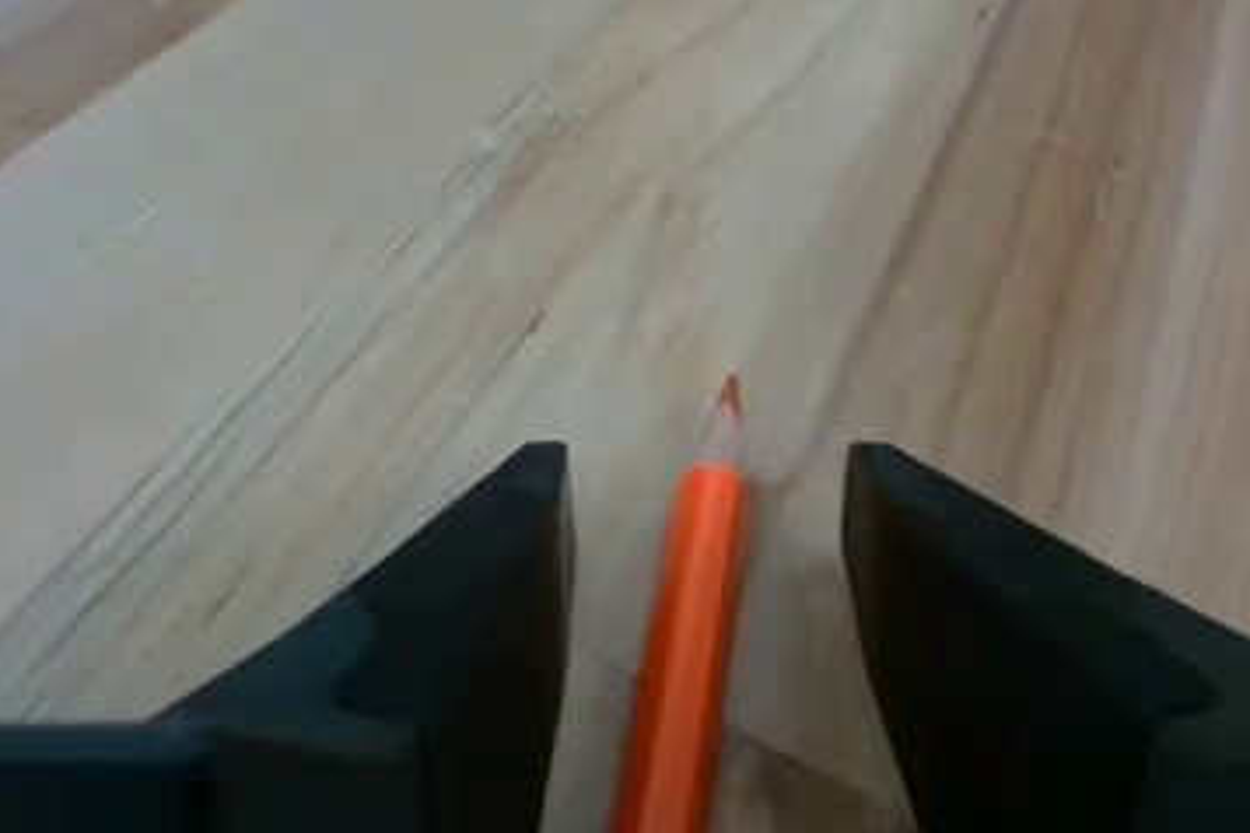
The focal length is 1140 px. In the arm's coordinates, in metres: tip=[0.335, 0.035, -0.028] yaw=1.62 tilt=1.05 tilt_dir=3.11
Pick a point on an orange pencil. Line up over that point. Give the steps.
Orange pencil: at (681, 659)
Going straight down, the gripper lands at: (693, 507)
Gap right in the picture ≈ -0.002 m
Gap up in the picture ≈ -0.016 m
Picture right, in the arm's axes = (cos(yaw), sin(yaw)) = (cos(1.62), sin(1.62)) = (-0.049, 0.999)
Picture up, in the arm's axes = (-sin(yaw), cos(yaw)) = (-0.999, -0.049)
Move = gap right × picture right + gap up × picture up = -0.002 × (-0.049, 0.999) + (-0.016) × (-0.999, -0.049) = (0.016, -0.001) m
Goal = tip + move = (0.335, 0.035) + (0.016, -0.001) = (0.351, 0.034) m
Length of the move = √(0.016² + (-0.001)²) = 0.016 m
Lined up before moving (within 0.02 m)? 0.016 < 0.02, so yes
